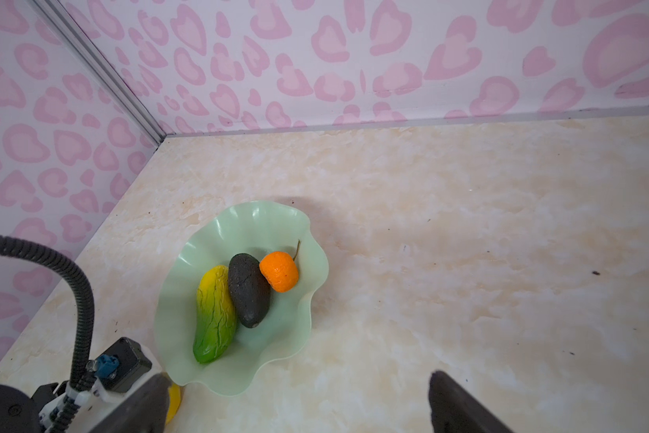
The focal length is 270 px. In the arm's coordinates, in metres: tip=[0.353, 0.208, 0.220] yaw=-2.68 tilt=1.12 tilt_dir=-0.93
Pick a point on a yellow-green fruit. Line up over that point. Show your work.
Yellow-green fruit: pixel (216, 310)
Where the gripper would land: (369, 417)
Offset right in the picture ~ -0.157 m
Offset up in the picture ~ 0.103 m
Picture right, in the arm's axes = (cos(yaw), sin(yaw)) = (cos(-2.68), sin(-2.68)) = (-0.895, -0.445)
Picture up, in the arm's axes = (-sin(yaw), cos(yaw)) = (0.445, -0.895)
Move = offset right * picture right + offset up * picture up = -0.157 * (-0.895, -0.445) + 0.103 * (0.445, -0.895) = (0.186, -0.022) m
Target = tip + move = (0.353, 0.208) + (0.186, -0.022) = (0.539, 0.186) m
Length of the move = sqrt(0.186**2 + (-0.022)**2) = 0.187 m
Lined up before the move (within 0.02 m)? 0.187 >= 0.02, so no
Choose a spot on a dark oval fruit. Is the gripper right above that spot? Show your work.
Dark oval fruit: pixel (249, 291)
Where the gripper would land: (369, 417)
Offset right in the picture ~ -0.117 m
Offset up in the picture ~ 0.122 m
Picture right, in the arm's axes = (cos(yaw), sin(yaw)) = (cos(-2.68), sin(-2.68)) = (-0.895, -0.445)
Picture up, in the arm's axes = (-sin(yaw), cos(yaw)) = (0.445, -0.895)
Move = offset right * picture right + offset up * picture up = -0.117 * (-0.895, -0.445) + 0.122 * (0.445, -0.895) = (0.159, -0.057) m
Target = tip + move = (0.353, 0.208) + (0.159, -0.057) = (0.512, 0.151) m
Length of the move = sqrt(0.159**2 + (-0.057)**2) = 0.169 m
Lined up (within 0.02 m)? 0.169 >= 0.02, so no
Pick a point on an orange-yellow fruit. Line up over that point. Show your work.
Orange-yellow fruit: pixel (279, 268)
Where the gripper would land: (369, 417)
Offset right in the picture ~ -0.079 m
Offset up in the picture ~ 0.143 m
Picture right, in the arm's axes = (cos(yaw), sin(yaw)) = (cos(-2.68), sin(-2.68)) = (-0.895, -0.445)
Picture up, in the arm's axes = (-sin(yaw), cos(yaw)) = (0.445, -0.895)
Move = offset right * picture right + offset up * picture up = -0.079 * (-0.895, -0.445) + 0.143 * (0.445, -0.895) = (0.134, -0.093) m
Target = tip + move = (0.353, 0.208) + (0.134, -0.093) = (0.487, 0.115) m
Length of the move = sqrt(0.134**2 + (-0.093)**2) = 0.163 m
Lined up before the move (within 0.02 m)? 0.163 >= 0.02, so no
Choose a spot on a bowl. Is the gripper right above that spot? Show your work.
Bowl: pixel (263, 227)
Where the gripper would land: (369, 417)
Offset right in the picture ~ -0.109 m
Offset up in the picture ~ 0.215 m
Picture right, in the arm's axes = (cos(yaw), sin(yaw)) = (cos(-2.68), sin(-2.68)) = (-0.895, -0.445)
Picture up, in the arm's axes = (-sin(yaw), cos(yaw)) = (0.445, -0.895)
Move = offset right * picture right + offset up * picture up = -0.109 * (-0.895, -0.445) + 0.215 * (0.445, -0.895) = (0.193, -0.144) m
Target = tip + move = (0.353, 0.208) + (0.193, -0.144) = (0.546, 0.064) m
Length of the move = sqrt(0.193**2 + (-0.144)**2) = 0.241 m
Lined up (within 0.02 m)? 0.241 >= 0.02, so no
